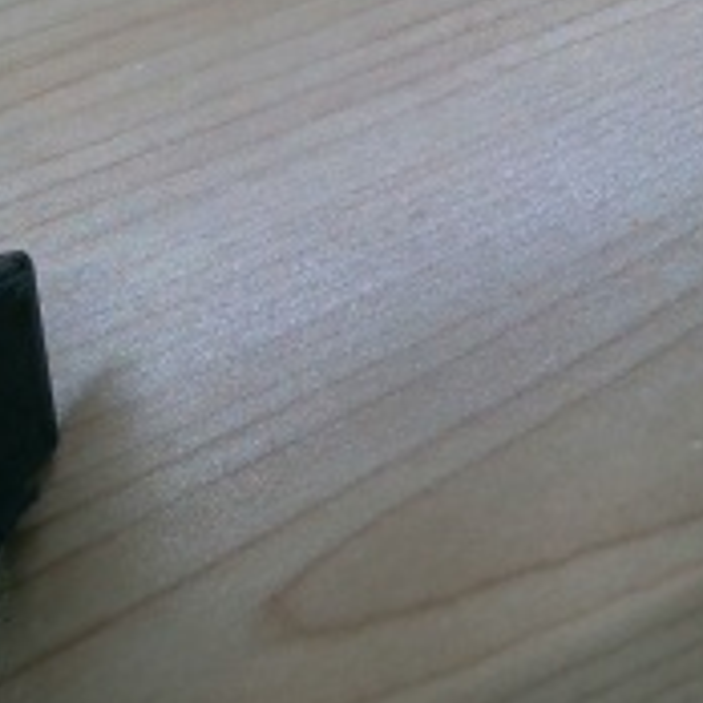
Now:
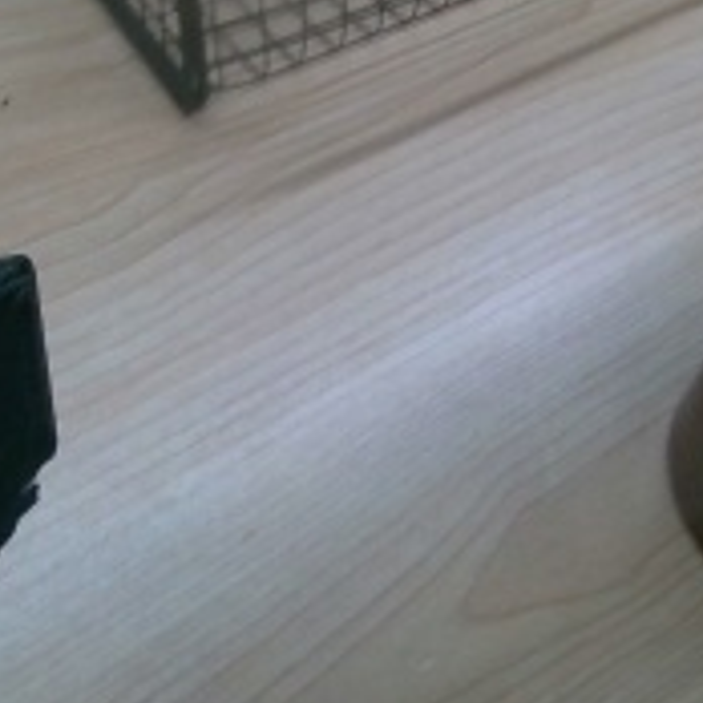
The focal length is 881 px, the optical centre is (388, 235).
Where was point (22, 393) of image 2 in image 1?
on the gripper
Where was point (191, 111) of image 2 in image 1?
out of view
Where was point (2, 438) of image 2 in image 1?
on the gripper
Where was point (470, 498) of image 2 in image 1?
out of view
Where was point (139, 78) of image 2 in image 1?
out of view
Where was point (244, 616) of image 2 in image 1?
[408, 330]
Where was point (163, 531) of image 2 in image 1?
[292, 194]
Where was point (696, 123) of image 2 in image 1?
out of view
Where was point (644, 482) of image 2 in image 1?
out of view
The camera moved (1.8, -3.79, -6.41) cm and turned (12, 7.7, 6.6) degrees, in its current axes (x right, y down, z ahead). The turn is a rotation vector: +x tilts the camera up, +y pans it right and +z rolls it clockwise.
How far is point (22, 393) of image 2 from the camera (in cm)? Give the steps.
Same point in image 1: it moves with the camera, so can't triangulate
Depth by eye ≈ 8.0 cm
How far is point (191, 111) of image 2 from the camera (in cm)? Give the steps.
Same point in image 1: out of view, so can't triangulate
Depth by eye ≈ 24.3 cm
